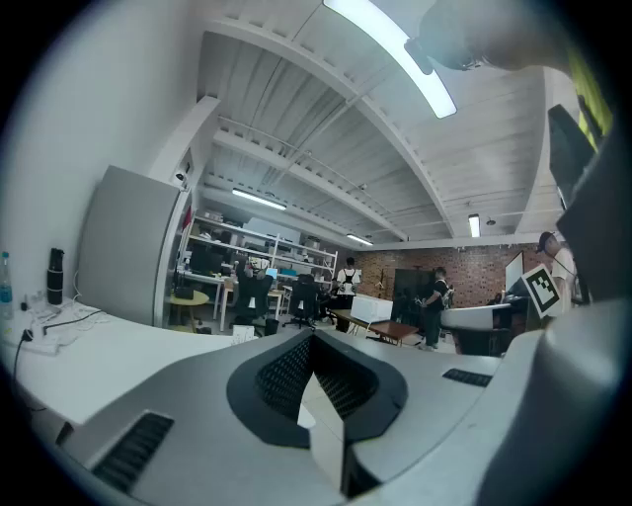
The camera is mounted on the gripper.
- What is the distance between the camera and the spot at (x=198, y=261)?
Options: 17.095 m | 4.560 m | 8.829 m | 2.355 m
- 2.355 m
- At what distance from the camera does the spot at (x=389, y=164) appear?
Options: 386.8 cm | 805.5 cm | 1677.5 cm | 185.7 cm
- 185.7 cm
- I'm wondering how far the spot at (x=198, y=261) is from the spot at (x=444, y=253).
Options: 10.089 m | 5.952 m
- 5.952 m
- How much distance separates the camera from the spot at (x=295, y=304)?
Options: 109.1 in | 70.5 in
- 109.1 in
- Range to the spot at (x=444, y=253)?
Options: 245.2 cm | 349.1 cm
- 349.1 cm
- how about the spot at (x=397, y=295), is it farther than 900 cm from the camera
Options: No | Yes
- No
